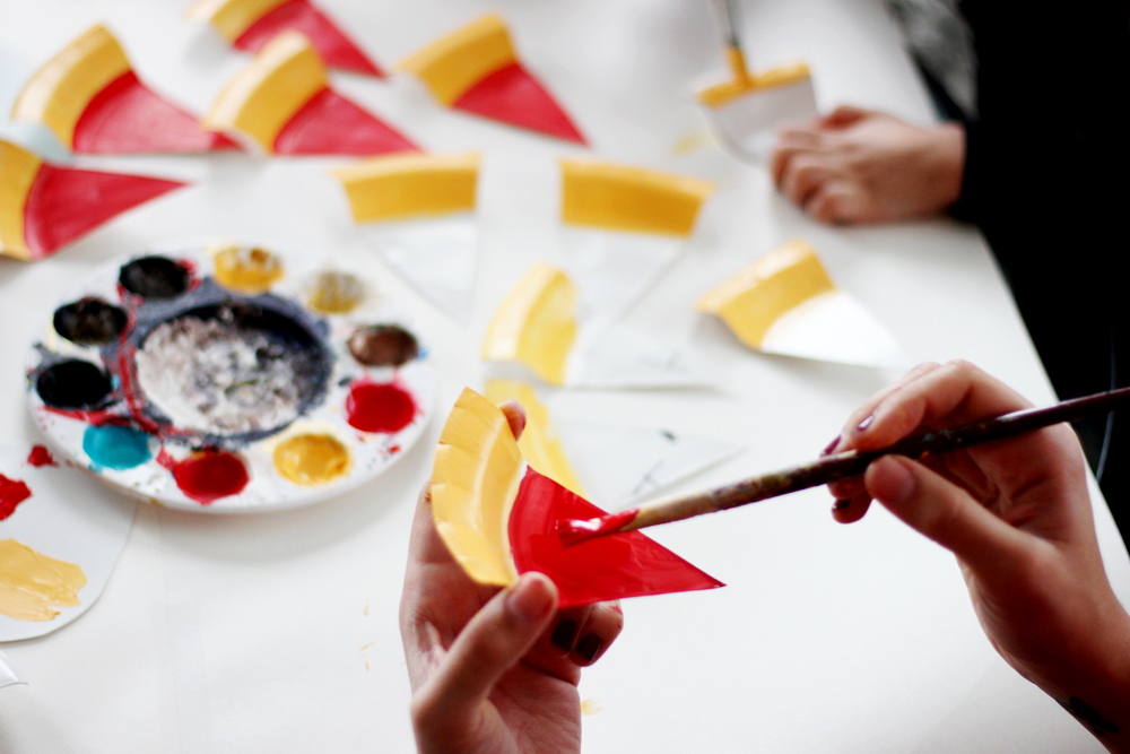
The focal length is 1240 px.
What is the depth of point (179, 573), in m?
0.47
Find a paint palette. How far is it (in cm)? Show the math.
Pixel: (231, 379)
Edge pixels: (27, 372), (434, 389)
Span in pixels = √((434 − 27)² + (389 − 372)²) = 407 px
Actual span ≈ 17.2 cm
Distance = focal length × actual span / span in pixels = 1240 × 17.2 / 407 = 52.4 cm
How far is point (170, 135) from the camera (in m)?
0.65
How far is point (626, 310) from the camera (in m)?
0.62
